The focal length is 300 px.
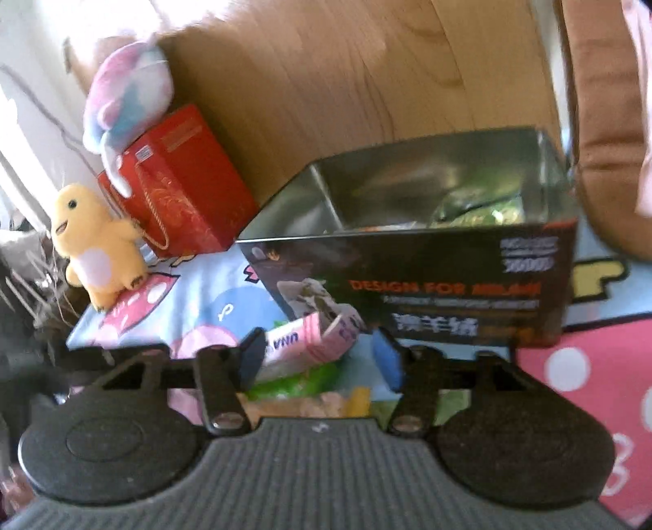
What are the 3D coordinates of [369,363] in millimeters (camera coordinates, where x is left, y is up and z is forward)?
(-33, -65, 184)

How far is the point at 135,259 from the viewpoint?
0.45 metres

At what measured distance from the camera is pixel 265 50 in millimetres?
280

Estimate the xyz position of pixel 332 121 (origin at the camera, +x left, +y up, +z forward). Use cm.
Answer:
(-1.7, 16.2, 32.5)

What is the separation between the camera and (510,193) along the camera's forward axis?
0.20 metres

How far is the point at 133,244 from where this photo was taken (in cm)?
44.9

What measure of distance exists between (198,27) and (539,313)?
444 millimetres

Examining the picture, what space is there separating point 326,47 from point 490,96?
172mm

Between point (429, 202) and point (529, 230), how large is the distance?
0.16 m

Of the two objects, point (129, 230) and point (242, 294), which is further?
point (129, 230)

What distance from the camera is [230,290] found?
32.1cm

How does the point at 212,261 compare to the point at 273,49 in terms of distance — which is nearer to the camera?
the point at 273,49

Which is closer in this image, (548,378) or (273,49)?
(548,378)

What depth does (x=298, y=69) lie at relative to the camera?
0.942 ft

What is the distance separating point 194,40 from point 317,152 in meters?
0.23

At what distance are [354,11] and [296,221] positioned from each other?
211 mm

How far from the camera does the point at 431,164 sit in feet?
0.73

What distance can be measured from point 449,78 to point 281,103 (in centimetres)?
19.6

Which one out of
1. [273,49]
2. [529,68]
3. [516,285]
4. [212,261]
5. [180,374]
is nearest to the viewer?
[180,374]

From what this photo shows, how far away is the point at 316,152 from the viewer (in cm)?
36.7

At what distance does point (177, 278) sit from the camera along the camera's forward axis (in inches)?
15.89

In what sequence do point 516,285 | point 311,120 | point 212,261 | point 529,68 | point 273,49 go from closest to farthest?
point 516,285
point 529,68
point 273,49
point 311,120
point 212,261

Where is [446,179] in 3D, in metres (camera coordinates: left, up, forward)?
(-0.105, 0.066, 0.226)
